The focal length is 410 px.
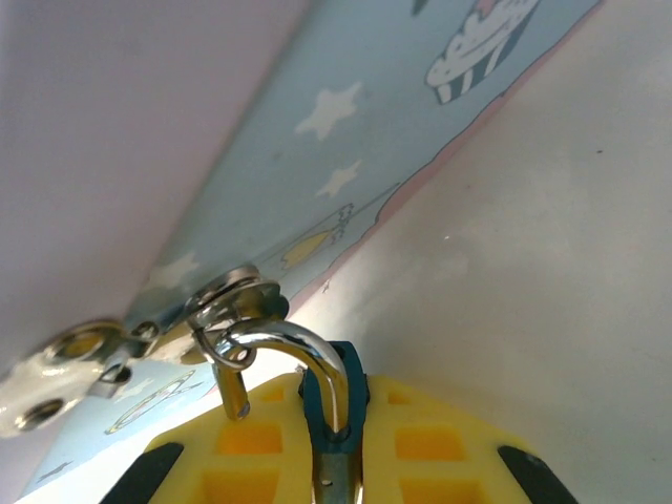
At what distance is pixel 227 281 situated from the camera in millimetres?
75

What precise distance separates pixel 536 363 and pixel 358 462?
3.7cm

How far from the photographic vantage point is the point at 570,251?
0.072 metres

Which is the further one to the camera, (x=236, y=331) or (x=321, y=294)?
(x=321, y=294)

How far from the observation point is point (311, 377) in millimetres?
82

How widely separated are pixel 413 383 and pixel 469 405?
0.045 ft

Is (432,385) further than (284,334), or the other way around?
(432,385)

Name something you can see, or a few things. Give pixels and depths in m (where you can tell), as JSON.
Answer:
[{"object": "silver shackle", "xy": [284, 341], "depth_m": 0.067}, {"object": "hasp ring", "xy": [233, 294]}, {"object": "pale blue tin", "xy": [347, 137]}, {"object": "padlock", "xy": [343, 391], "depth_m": 0.070}]

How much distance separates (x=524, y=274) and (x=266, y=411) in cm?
5.4

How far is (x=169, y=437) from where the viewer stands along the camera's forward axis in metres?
0.066

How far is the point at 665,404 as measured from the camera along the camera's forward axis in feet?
0.222

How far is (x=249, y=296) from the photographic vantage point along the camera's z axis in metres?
0.076

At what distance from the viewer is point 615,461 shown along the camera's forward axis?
7.1cm

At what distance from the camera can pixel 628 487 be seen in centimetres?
7.0

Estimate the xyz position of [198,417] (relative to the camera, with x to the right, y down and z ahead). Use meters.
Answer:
(-0.024, 0.029, 0.072)

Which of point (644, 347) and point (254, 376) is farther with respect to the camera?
point (254, 376)

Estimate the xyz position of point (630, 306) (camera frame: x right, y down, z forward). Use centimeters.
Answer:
(5.0, 0.9, 6.9)

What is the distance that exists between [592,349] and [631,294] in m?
0.011
